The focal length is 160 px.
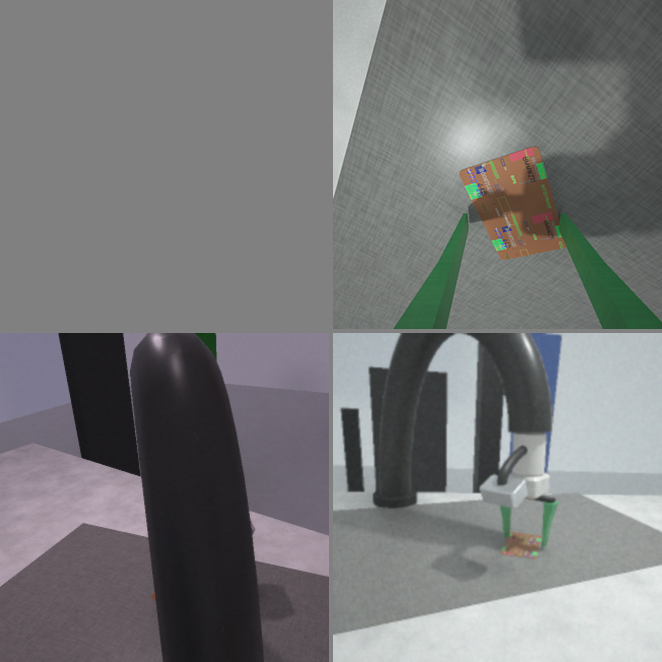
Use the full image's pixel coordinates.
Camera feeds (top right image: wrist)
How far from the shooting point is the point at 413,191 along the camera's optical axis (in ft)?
0.37

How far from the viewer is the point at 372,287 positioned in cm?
15.8

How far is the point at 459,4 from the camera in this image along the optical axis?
2.88 inches

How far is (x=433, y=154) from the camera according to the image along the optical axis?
0.10 meters

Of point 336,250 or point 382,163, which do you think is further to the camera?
point 336,250

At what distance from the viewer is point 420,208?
4.65 inches

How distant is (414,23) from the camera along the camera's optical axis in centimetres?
7.7

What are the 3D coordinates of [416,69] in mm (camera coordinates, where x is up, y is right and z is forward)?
(51, -43, 84)

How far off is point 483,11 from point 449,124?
56 millimetres

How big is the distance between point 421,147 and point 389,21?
0.208ft

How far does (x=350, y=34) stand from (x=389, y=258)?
164mm

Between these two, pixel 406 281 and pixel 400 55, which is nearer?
pixel 400 55

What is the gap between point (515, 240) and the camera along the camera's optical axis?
0.403 feet

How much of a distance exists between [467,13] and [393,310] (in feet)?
0.89

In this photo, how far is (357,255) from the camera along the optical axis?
5.60 inches

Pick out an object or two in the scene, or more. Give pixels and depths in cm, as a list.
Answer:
- card (515, 203): 11.0 cm

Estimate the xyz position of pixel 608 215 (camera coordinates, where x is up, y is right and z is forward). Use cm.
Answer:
(-3.5, 7.7, 11.0)

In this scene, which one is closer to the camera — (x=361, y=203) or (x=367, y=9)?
(x=367, y=9)
